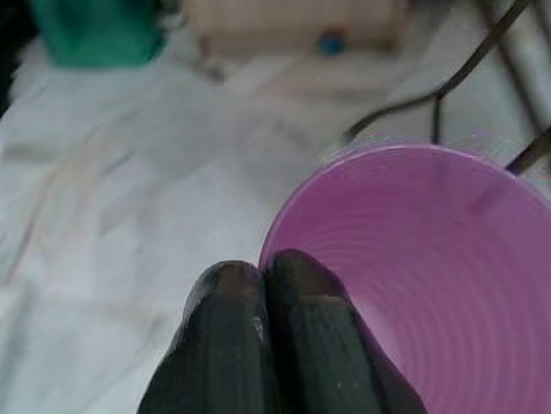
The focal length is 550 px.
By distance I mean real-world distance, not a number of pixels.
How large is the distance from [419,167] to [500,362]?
0.053 meters

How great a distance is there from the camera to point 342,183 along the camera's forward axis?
5.05 inches

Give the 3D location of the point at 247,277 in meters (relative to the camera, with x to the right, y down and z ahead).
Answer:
(-0.004, 0.011, 0.082)

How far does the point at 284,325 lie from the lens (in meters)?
0.071

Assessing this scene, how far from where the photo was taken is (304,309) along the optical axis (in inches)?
2.79

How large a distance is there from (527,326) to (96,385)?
937mm

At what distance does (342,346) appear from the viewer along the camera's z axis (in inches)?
2.55

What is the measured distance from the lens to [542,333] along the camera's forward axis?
13.0cm

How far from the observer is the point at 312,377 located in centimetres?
6.2

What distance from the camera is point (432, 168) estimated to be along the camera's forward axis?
0.131m

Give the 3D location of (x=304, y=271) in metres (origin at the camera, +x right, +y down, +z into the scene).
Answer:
(0.005, 0.010, 0.083)

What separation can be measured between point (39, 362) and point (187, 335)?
105.8cm

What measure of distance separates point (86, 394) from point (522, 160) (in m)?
0.799

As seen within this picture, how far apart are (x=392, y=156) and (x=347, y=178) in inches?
0.45

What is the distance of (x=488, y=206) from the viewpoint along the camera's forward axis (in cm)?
13.6

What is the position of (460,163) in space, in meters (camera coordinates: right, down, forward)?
(0.043, -0.010, 0.129)

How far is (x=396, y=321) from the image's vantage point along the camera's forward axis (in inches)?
6.13
